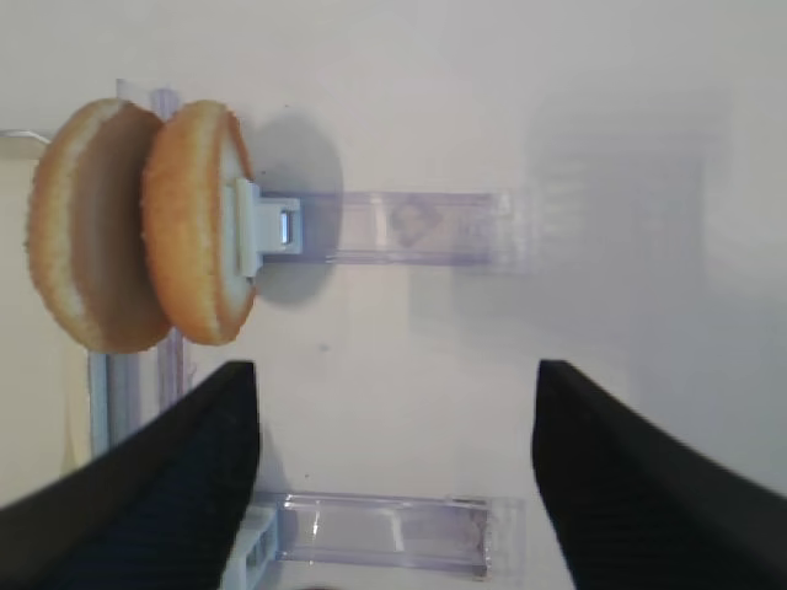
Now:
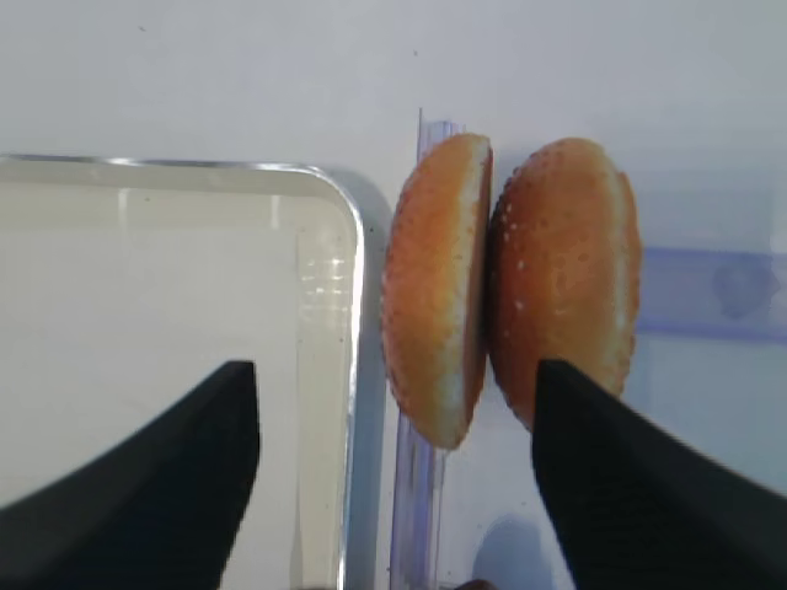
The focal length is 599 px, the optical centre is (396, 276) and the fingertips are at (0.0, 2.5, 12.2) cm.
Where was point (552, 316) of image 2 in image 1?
[156, 241]
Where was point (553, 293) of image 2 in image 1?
[154, 222]
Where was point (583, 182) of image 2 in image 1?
[179, 135]
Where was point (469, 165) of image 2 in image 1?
[85, 123]
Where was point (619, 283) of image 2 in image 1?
[199, 211]
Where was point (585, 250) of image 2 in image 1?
[171, 187]
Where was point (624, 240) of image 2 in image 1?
[202, 178]
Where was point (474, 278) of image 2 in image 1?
[83, 214]
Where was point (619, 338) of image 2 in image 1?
[204, 254]
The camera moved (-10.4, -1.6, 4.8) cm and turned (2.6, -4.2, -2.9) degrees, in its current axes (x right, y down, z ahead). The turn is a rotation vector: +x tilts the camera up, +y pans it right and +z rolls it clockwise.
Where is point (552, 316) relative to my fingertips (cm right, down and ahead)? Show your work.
In image 1: (156, 241)
Lens distortion: small
Corrected for the turn = (156, 241) rotated by (-2.6, 4.2, 2.9) degrees = (207, 258)
Parallax in x = 207 − 552 = -345 px
Pixels from centre = 207 − 396 = -189 px
Depth = (focal length × move right − pixels from centre × move ahead) / parallax = (599 × (-10.4) − (-189) × 4.8) / (-345) = (-6229.6 − (-907.2)) / (-345) = -5322.4 / (-345) = 15.4 cm
Right of the camera = (x − centre x) × depth / focal length = (552 − 396) × 15.4 / 599 = 4.0 cm
Down from the camera = (y − centre y) × depth / focal length = (316 − 276) × 15.4 / 599 = 1.0 cm
From the fingertips = (right, down, depth) − fingertips = (4.0, 1.0, 15.4) − (0.0, 2.5, 12.2) = (4.0, -1.5, 3.2) cm
Between the fingers? no
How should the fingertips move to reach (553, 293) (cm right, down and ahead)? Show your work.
In image 1: (154, 222)
Lens distortion: small
Corrected for the turn = (154, 222) rotated by (-2.6, 4.2, 2.9) degrees = (207, 240)
Parallax in x = 207 − 553 = -346 px
Pixels from centre = 207 − 396 = -189 px
Depth = (focal length × move right − pixels from centre × move ahead) / parallax = (599 × (-10.4) − (-189) × 4.8) / (-346) = (-6229.6 − (-907.2)) / (-346) = -5322.4 / (-346) = 15.4 cm
Right of the camera = (x − centre x) × depth / focal length = (553 − 396) × 15.4 / 599 = 4.0 cm
Down from the camera = (y − centre y) × depth / focal length = (293 − 276) × 15.4 / 599 = 0.4 cm
From the fingertips = (right, down, depth) − fingertips = (4.0, 0.4, 15.4) − (0.0, 2.5, 12.2) = (4.0, -2.1, 3.2) cm
Between the fingers? no
